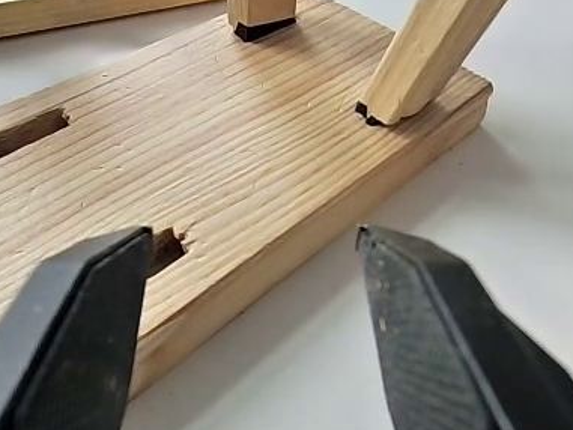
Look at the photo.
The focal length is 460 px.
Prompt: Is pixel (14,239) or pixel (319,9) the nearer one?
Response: pixel (14,239)

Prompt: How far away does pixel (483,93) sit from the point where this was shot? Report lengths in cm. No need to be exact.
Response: about 21 cm

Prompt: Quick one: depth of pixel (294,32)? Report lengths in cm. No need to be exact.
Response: about 23 cm

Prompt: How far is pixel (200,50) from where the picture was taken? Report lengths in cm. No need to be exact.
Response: about 22 cm

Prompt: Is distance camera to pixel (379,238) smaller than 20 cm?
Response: yes

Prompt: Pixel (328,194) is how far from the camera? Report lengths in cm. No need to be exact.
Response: about 17 cm

